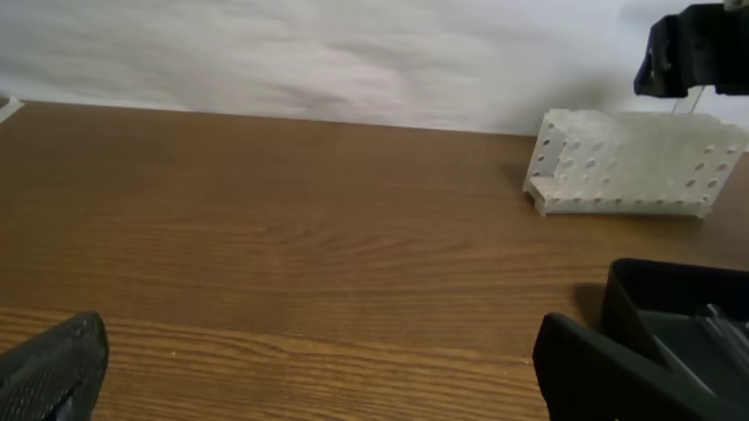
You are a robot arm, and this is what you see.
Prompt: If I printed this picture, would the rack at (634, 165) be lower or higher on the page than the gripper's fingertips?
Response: Higher.

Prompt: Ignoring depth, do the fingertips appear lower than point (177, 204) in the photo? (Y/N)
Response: Y.

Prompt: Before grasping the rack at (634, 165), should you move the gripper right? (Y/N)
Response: Y.

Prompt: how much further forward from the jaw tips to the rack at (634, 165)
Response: 33.1 centimeters.

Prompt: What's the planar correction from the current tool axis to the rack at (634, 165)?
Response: 28.6 centimeters to the right; 10.3 centimeters down.

